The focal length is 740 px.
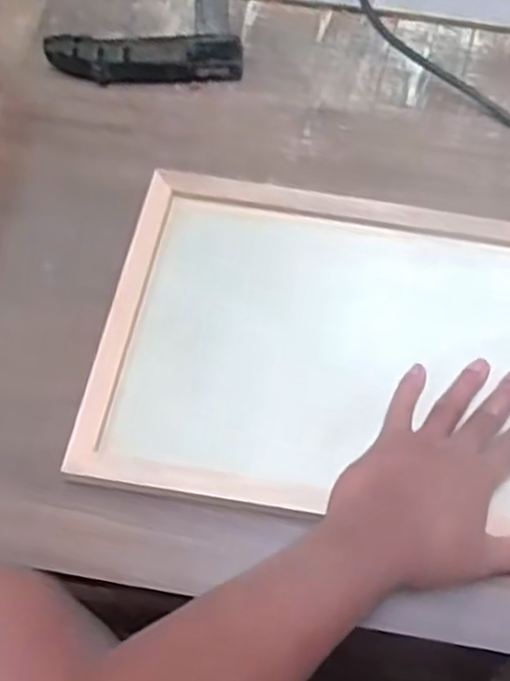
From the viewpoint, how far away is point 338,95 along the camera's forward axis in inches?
25.39

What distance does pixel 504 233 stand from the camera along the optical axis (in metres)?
0.554

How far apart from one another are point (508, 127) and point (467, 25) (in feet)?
0.362

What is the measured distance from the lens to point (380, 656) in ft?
3.853

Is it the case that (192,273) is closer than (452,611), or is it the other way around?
(452,611)

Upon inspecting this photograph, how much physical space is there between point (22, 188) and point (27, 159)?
2.7cm

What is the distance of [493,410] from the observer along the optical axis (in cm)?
47.1

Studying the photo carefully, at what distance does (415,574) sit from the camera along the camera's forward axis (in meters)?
0.406

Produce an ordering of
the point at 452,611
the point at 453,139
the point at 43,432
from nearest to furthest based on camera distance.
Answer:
the point at 452,611 < the point at 43,432 < the point at 453,139

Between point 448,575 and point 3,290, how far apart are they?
39.0cm

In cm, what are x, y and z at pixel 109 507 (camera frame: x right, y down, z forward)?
(-10.3, 12.0, 53.6)

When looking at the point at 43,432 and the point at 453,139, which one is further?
the point at 453,139

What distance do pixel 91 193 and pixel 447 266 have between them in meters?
0.281

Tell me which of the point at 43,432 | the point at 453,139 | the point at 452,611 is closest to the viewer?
the point at 452,611

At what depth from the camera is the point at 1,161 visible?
646 mm

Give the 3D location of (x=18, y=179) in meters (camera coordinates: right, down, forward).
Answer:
(-0.181, -0.121, 0.638)

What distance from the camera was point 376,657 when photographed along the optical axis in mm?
1177

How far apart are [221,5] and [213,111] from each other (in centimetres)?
10.5

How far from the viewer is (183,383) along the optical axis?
1.828ft

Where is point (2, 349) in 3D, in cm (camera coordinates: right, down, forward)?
(-18.0, 1.0, 57.0)

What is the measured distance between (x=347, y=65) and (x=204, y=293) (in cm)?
24.0

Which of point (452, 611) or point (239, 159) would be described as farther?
point (239, 159)

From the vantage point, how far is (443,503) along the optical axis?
0.420 m
